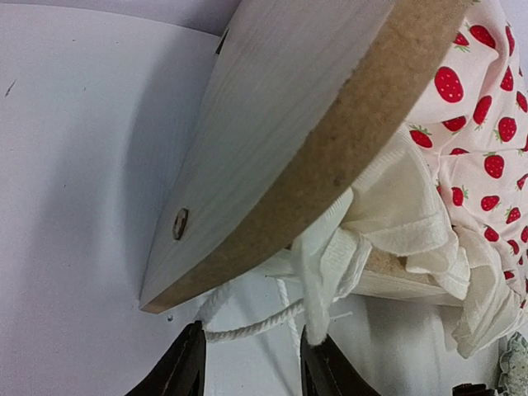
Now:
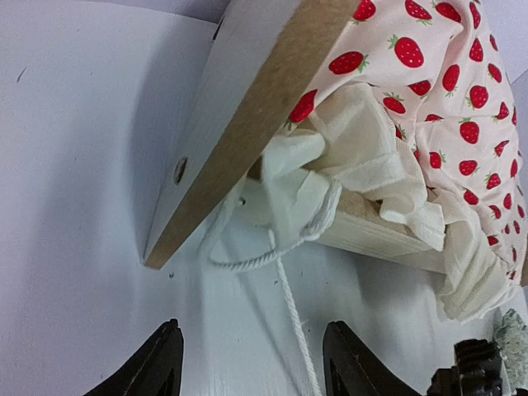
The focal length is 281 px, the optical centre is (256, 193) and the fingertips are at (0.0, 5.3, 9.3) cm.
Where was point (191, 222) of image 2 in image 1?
[193, 290]
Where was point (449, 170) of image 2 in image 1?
[470, 206]
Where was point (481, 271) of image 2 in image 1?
[496, 308]
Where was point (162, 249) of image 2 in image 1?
[160, 304]
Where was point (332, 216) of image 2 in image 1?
[358, 279]
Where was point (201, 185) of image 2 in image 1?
[209, 266]
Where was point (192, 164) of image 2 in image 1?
[197, 227]
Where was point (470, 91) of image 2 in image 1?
[499, 123]
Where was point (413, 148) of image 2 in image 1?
[436, 184]
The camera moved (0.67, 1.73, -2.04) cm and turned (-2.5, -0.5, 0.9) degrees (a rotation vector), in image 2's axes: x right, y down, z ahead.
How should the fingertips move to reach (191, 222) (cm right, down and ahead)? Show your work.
In image 1: (193, 290)
Lens distortion: small
Without the rotation = (193, 290) rotated by (2.5, 0.5, -0.9) degrees = (198, 277)
Disparity in y = 277 - 222 = 55 px
Pixels from centre = 277 - 193 = 84 px
Depth = (focal length * move down - pixels from centre * move ahead) / disparity = (281 * 1.73 - 84 * (-2.04)) / 55 = (486.13 - (-171.36)) / 55 = 657.49 / 55 = 12.0 cm
Right of the camera = (x - centre x) * depth / focal length = (191 - 256) * 12.0 / 281 = -2.8 cm
Down from the camera = (y - centre y) * depth / focal length = (222 - 193) * 12.0 / 281 = 1.2 cm
From the fingertips = (right, down, depth) - fingertips = (-2.8, 1.2, 12.0) - (0.0, 5.3, 9.3) = (-2.8, -4.1, 2.7) cm
Would closing now pinch that exact spot? no
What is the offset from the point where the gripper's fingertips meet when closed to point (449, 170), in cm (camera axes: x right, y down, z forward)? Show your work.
In image 1: (470, 206)
Lens distortion: too large to triangulate
Estimated depth ~ 17.7 cm
Right of the camera ~ 14.6 cm
Down from the camera ~ -1.7 cm
From the fingertips = (right, down, depth) - fingertips = (14.6, -1.7, 17.7) - (0.0, 5.3, 9.3) = (14.6, -7.0, 8.4) cm
Would closing now pinch that exact spot? no
